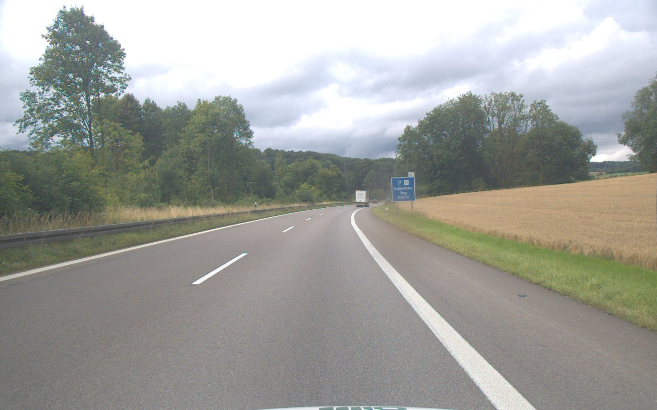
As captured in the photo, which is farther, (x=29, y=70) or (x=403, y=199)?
(x=403, y=199)

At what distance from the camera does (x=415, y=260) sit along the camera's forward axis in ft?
49.1

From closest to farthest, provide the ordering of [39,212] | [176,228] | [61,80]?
[39,212] → [176,228] → [61,80]

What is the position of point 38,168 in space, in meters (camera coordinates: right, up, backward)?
(-10.77, 1.14, -20.14)

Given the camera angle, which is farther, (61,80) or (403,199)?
(403,199)

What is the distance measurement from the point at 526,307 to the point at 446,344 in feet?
8.86

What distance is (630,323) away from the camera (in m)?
7.21

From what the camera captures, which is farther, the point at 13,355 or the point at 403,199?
the point at 403,199

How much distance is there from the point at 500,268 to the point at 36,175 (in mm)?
15735

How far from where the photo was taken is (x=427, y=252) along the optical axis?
17.4m

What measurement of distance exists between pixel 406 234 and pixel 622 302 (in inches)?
721

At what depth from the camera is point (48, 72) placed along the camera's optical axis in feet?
155

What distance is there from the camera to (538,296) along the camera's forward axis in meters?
9.25

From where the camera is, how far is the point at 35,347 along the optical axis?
5.72 m

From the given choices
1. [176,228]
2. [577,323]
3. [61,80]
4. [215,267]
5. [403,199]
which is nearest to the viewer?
[577,323]

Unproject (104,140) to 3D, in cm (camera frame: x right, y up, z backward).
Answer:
(-2312, 587, -5564)

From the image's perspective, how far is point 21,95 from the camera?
50.9 metres

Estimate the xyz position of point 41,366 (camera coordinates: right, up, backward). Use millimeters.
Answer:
(-2714, -1463, -5134)

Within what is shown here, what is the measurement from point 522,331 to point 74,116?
165ft

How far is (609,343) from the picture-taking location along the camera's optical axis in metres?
6.17

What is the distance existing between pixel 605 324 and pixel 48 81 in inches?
2029

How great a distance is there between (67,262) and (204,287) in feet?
19.4

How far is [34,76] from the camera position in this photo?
166 feet
